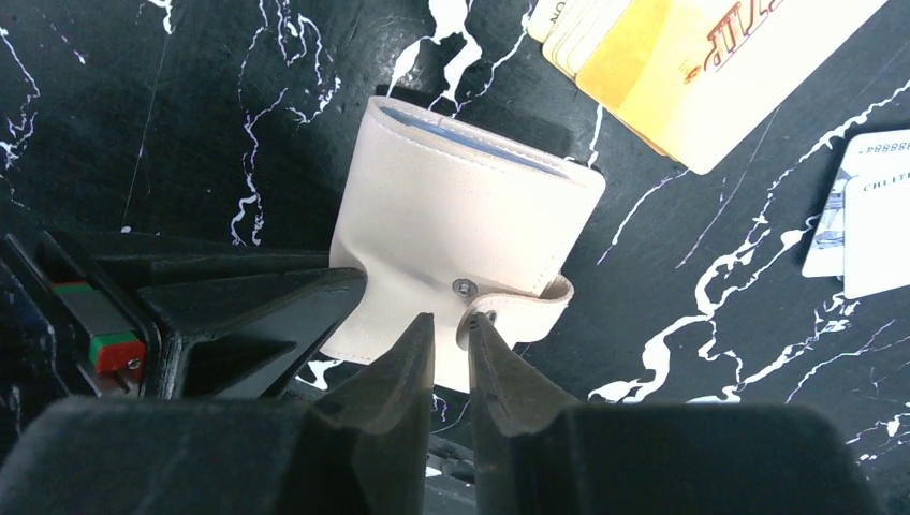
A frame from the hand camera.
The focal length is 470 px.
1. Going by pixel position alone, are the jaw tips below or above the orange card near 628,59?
below
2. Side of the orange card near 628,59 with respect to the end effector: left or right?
right
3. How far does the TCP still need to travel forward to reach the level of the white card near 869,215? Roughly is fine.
3 cm
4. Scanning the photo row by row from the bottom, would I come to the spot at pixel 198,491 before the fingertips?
yes
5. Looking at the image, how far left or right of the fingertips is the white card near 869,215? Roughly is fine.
right by 14 cm
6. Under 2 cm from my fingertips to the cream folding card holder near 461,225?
no
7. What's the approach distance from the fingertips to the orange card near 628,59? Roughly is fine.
4 cm
